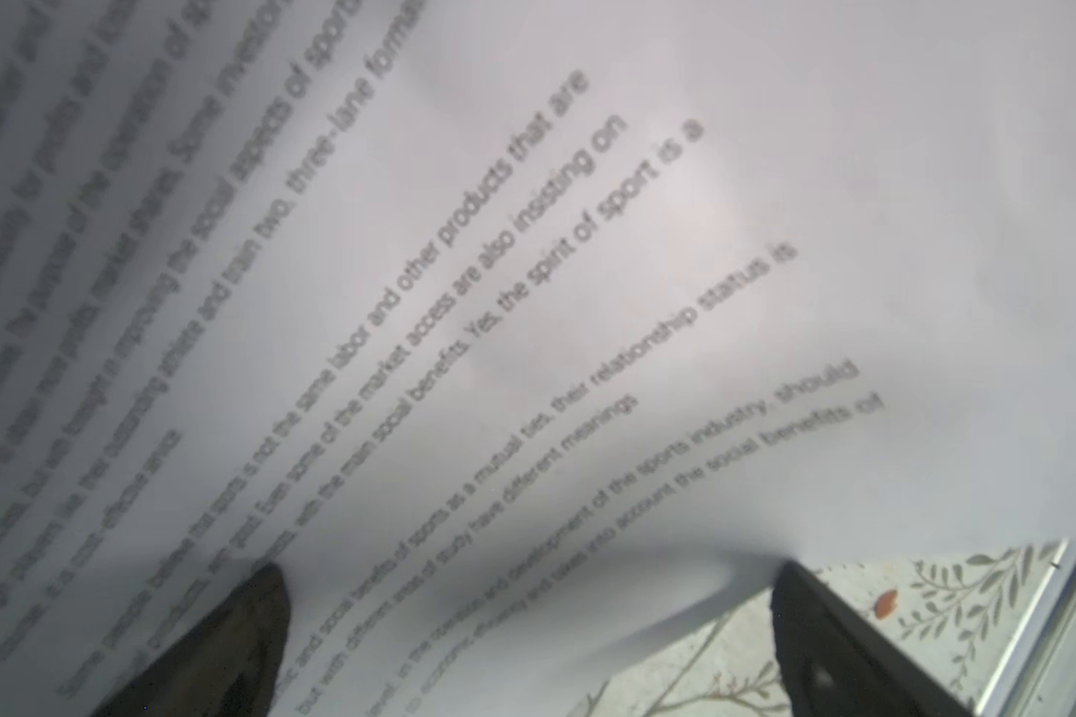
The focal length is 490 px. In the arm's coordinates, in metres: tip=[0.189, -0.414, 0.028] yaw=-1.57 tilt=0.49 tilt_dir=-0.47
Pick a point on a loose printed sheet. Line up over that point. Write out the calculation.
Loose printed sheet: at (585, 216)
Going straight down, the gripper lands at: (516, 580)
Offset right in the picture ≈ 0.003 m
Offset up in the picture ≈ 0.064 m
Picture right, in the arm's axes = (cos(yaw), sin(yaw)) = (cos(-1.57), sin(-1.57)) = (0.001, -1.000)
Picture up, in the arm's axes = (-sin(yaw), cos(yaw)) = (1.000, 0.001)
Move = offset right × picture right + offset up × picture up = 0.003 × (0.001, -1.000) + 0.064 × (1.000, 0.001) = (0.064, -0.003) m
Target = tip + move = (0.189, -0.414) + (0.064, -0.003) = (0.253, -0.417) m
Distance to move = √(0.064² + (-0.003)²) = 0.064 m
Lined up before the move (within 0.02 m)? 0.064 ≥ 0.02, so no
